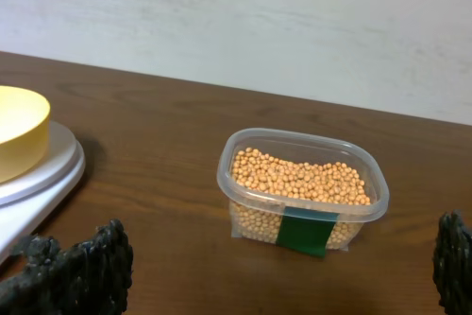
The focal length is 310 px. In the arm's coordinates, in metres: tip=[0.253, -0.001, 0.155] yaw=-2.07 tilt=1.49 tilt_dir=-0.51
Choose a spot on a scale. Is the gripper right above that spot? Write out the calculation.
Scale: at (16, 202)
Going straight down, the gripper lands: below the picture
Gap right in the picture ≈ -0.213 m
Gap up in the picture ≈ 0.137 m
Picture right, in the arm's axes = (cos(yaw), sin(yaw)) = (cos(-2.07), sin(-2.07)) = (-0.479, -0.878)
Picture up, in the arm's axes = (-sin(yaw), cos(yaw)) = (0.878, -0.479)
Move = gap right × picture right + gap up × picture up = -0.213 × (-0.479, -0.878) + 0.137 × (0.878, -0.479) = (0.222, 0.121) m
New position = tip + move = (0.253, -0.001) + (0.222, 0.121) = (0.475, 0.120) m
Length of the move = √(0.222² + 0.121²) = 0.253 m
Lined up (within 0.02 m)? 0.253 ≥ 0.02, so no
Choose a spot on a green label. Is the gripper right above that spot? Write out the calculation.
Green label: at (303, 235)
Going straight down, the gripper lands: below the picture
Gap right in the picture ≈ 0.042 m
Gap up in the picture ≈ 0.137 m
Picture right, in the arm's axes = (cos(yaw), sin(yaw)) = (cos(-2.07), sin(-2.07)) = (-0.479, -0.878)
Picture up, in the arm's axes = (-sin(yaw), cos(yaw)) = (0.878, -0.479)
Move = gap right × picture right + gap up × picture up = 0.042 × (-0.479, -0.878) + 0.137 × (0.878, -0.479) = (0.100, -0.102) m
New position = tip + move = (0.253, -0.001) + (0.100, -0.102) = (0.353, -0.103) m
Length of the move = √(0.100² + (-0.102)²) = 0.143 m
Lined up (within 0.02 m)? 0.143 ≥ 0.02, so no
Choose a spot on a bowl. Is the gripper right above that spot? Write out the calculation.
Bowl: at (13, 108)
Going straight down, the gripper lands: below the picture
Gap right in the picture ≈ -0.259 m
Gap up in the picture ≈ 0.215 m
Picture right, in the arm's axes = (cos(yaw), sin(yaw)) = (cos(-2.07), sin(-2.07)) = (-0.479, -0.878)
Picture up, in the arm's axes = (-sin(yaw), cos(yaw)) = (0.878, -0.479)
Move = gap right × picture right + gap up × picture up = -0.259 × (-0.479, -0.878) + 0.215 × (0.878, -0.479) = (0.313, 0.124) m
New position = tip + move = (0.253, -0.001) + (0.313, 0.124) = (0.566, 0.123) m
Length of the move = √(0.313² + 0.124²) = 0.337 m
Lined up (within 0.02 m)? 0.337 ≥ 0.02, so no
